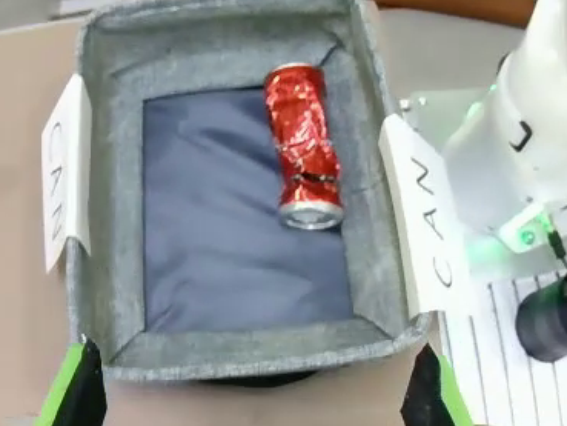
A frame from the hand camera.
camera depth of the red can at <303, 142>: 0.423 m.
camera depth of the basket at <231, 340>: 0.395 m.
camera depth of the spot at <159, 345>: 0.390 m.
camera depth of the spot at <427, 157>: 0.390 m.
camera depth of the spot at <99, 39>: 0.415 m.
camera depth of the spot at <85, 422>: 0.116 m.
